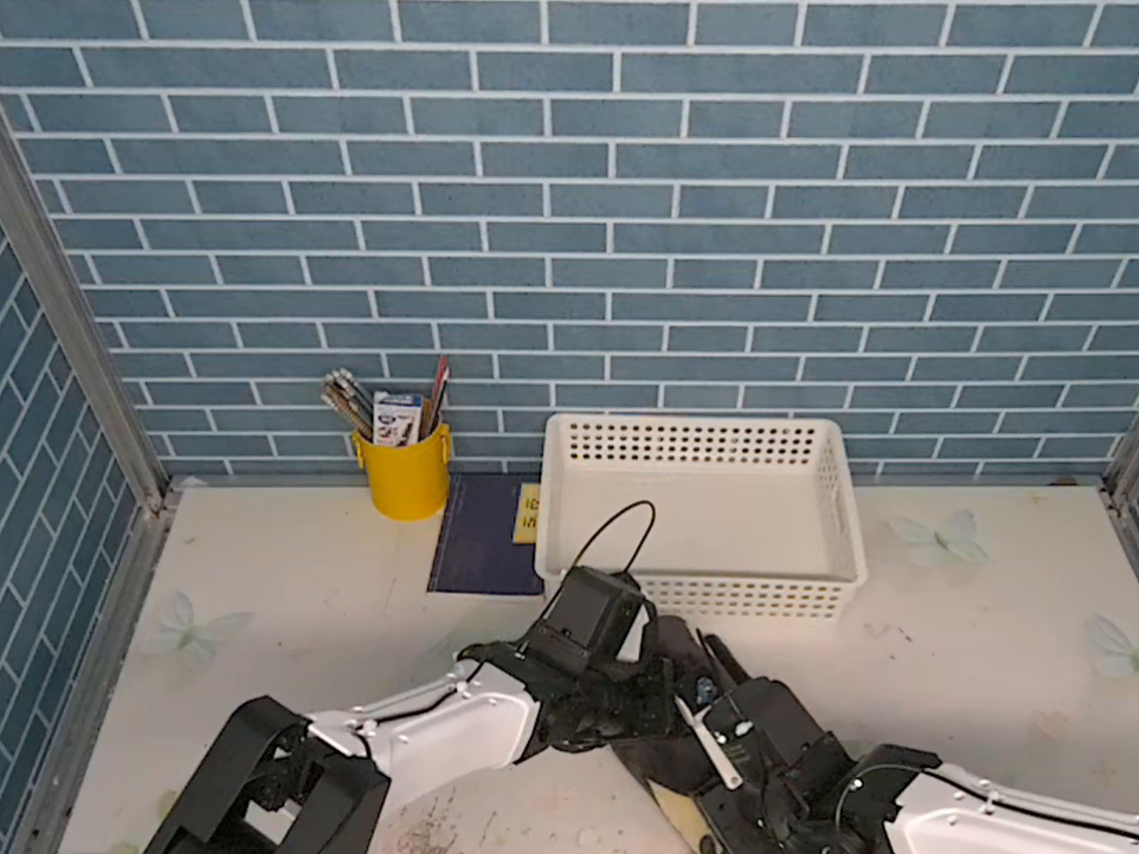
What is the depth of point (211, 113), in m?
0.917
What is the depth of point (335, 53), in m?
0.878
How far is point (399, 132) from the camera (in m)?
0.932
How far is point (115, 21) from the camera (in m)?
0.859
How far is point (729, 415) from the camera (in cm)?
120.0
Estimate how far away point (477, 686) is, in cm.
65.6
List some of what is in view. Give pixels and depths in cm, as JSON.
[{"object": "bundle of pencils", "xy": [339, 389], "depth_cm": 107.4}, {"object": "dark blue book", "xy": [481, 506], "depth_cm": 119.7}, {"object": "red pencil", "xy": [442, 374], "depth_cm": 112.8}, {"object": "yellow metal pencil bucket", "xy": [407, 482], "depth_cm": 116.5}, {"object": "white blue pencil box", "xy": [397, 417], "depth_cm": 107.0}]
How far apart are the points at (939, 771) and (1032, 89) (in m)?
0.641
